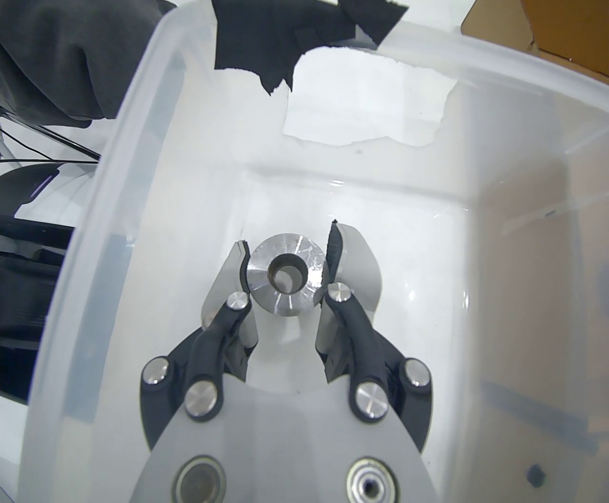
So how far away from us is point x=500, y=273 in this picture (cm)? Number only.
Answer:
13.2
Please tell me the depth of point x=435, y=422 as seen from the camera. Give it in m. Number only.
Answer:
0.137
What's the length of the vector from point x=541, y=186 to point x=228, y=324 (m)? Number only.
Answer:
0.172
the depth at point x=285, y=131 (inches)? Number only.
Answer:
5.1
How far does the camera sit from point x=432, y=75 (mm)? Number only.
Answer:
84
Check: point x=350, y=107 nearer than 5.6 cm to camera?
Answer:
No.
